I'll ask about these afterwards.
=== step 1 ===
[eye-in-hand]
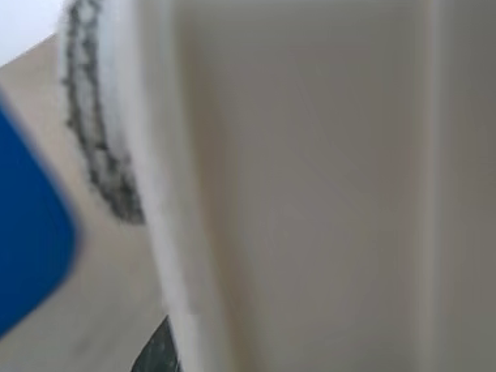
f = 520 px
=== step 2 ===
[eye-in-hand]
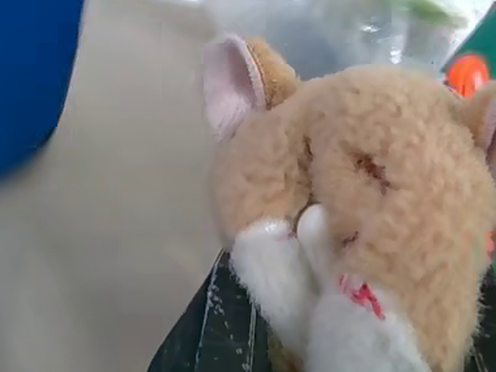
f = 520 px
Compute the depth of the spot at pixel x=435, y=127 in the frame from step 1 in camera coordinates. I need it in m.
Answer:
0.06 m
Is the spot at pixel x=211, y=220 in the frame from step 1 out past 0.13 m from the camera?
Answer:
no
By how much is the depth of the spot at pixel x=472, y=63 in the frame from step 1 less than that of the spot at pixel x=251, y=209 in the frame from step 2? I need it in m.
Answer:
0.02 m
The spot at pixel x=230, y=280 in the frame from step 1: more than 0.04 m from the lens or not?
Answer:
yes
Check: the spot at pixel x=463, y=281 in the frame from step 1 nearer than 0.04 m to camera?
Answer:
no
